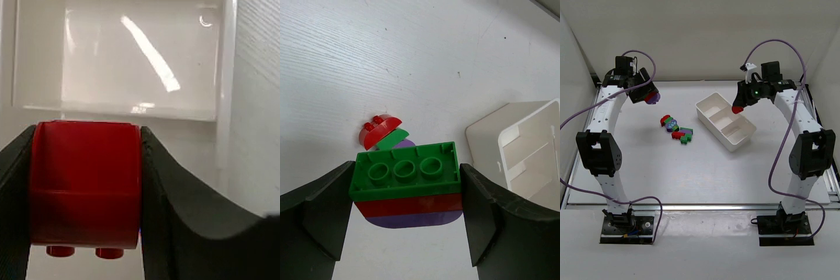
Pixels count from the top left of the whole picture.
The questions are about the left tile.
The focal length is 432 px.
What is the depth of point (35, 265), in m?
0.282
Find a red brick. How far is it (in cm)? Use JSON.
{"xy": [86, 182], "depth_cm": 12.0}
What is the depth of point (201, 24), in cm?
31.7
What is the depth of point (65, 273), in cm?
27.3
